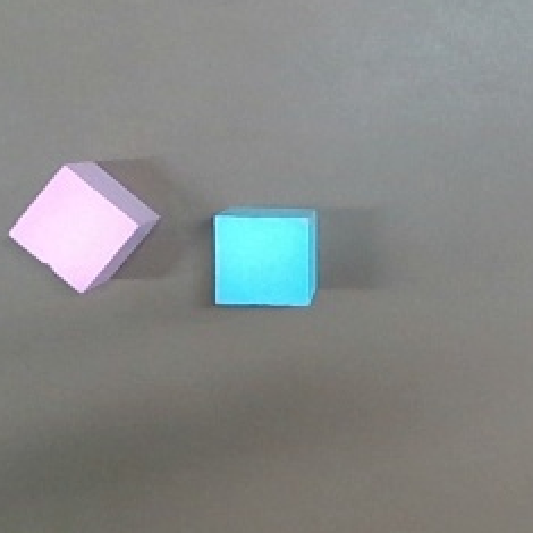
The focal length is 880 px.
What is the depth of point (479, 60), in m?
0.61
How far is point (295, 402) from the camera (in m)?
0.64
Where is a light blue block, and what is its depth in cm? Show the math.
Pixel: (264, 257)
Edge pixels: (214, 258), (318, 258)
Span in the image = 318 - 214 = 104 px
Actual span ~ 6.7 cm
Depth = focal length * actual span / span in the image = 880 * 6.7 / 104 = 56.7 cm
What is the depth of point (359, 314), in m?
0.63
